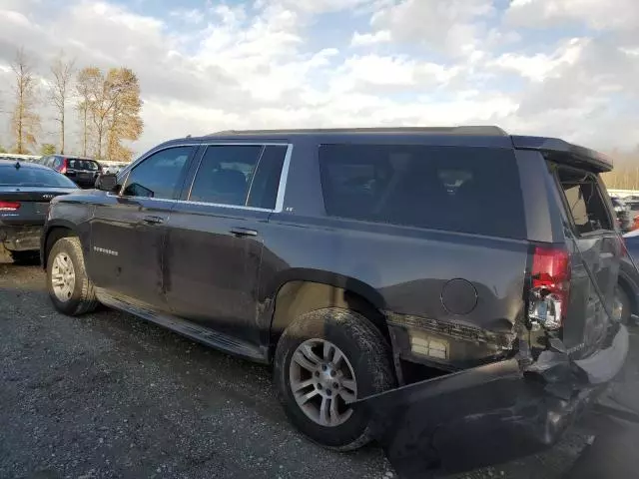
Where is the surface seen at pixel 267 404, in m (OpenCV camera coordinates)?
(-0.38, 1.19, 3.53)

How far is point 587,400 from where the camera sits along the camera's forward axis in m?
2.39

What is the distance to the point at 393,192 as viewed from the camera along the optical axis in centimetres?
285

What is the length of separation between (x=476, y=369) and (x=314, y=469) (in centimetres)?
112

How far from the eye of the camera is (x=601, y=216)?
335 centimetres

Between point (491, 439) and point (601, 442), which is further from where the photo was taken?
point (601, 442)

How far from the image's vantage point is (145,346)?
450 cm

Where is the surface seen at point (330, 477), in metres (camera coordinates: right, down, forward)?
(0.06, 1.32, 2.71)

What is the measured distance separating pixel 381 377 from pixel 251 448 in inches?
36.4

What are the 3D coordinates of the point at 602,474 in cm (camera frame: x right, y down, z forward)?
(151, 126, 262)

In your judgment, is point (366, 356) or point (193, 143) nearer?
point (366, 356)

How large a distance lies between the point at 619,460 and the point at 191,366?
10.1 ft

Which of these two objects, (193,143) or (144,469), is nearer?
(144,469)

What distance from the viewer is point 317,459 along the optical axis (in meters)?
2.87

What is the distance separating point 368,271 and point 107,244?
2981 mm

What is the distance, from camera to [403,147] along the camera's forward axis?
2873 millimetres

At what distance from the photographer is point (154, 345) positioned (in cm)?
454

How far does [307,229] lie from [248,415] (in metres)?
1.36

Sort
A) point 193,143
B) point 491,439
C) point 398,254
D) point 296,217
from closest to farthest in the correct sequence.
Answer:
point 491,439, point 398,254, point 296,217, point 193,143

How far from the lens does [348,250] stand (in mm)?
2852

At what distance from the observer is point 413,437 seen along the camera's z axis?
239cm

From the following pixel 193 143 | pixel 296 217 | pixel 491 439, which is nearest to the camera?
pixel 491 439

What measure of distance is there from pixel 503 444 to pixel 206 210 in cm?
259
